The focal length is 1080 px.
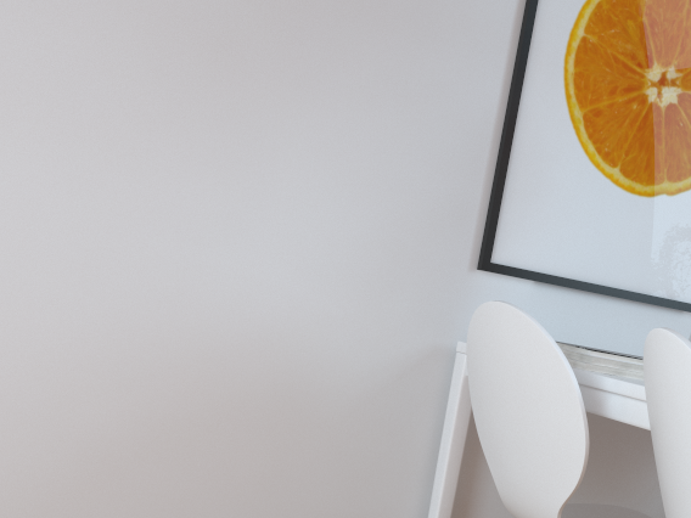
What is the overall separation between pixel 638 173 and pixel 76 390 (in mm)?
1384

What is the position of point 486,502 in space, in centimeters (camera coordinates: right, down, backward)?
(32, 55, -244)

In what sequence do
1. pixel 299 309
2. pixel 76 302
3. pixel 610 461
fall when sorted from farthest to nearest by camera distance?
pixel 610 461
pixel 299 309
pixel 76 302

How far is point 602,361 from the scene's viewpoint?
2007 mm

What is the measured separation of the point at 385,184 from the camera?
7.51ft

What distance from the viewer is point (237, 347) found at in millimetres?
2173

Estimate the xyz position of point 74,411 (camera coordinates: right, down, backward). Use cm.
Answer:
(-51, 29, -204)

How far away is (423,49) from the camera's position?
231 cm

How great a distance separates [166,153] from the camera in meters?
2.09

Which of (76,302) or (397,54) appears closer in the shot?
(76,302)

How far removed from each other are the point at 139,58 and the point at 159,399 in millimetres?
661

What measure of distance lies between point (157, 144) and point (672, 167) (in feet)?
4.12

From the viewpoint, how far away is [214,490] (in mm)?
2168

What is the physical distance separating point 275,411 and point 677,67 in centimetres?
127

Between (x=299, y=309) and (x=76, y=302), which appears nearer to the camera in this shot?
(x=76, y=302)

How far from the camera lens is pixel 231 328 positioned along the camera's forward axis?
217 cm

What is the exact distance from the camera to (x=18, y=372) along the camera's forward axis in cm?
200

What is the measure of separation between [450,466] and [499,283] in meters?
0.42

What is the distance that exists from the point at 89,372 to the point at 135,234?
279mm

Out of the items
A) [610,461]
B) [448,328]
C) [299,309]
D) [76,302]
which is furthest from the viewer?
[610,461]

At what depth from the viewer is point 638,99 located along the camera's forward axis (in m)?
2.54

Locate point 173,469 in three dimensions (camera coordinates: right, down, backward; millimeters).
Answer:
(-341, 418, -2130)

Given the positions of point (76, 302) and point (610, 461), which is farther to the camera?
point (610, 461)
